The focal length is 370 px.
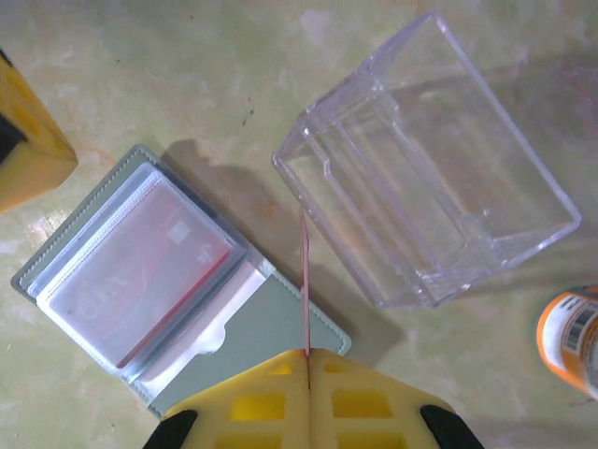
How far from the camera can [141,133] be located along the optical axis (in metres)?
0.203

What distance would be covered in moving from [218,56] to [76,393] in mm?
205

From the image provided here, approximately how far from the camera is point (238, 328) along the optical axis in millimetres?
195

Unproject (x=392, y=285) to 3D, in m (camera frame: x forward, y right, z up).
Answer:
(0.203, 0.051, -0.034)

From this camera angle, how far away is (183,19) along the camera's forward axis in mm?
203

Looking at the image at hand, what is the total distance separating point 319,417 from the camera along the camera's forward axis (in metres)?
0.060

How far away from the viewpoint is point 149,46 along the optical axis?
0.203 metres

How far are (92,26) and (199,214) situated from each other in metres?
0.125

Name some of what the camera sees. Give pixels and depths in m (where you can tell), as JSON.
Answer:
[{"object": "open card holder", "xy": [291, 322], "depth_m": 0.197}, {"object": "red credit card", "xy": [306, 271]}, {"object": "clear box", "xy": [430, 168]}]

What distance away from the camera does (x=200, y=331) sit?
195 mm

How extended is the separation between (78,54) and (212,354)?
0.183 metres

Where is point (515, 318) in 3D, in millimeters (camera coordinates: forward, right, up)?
(203, 120, -53)

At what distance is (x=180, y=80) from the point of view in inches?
7.98

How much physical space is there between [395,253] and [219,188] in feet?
0.344

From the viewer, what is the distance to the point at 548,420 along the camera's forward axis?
203 millimetres
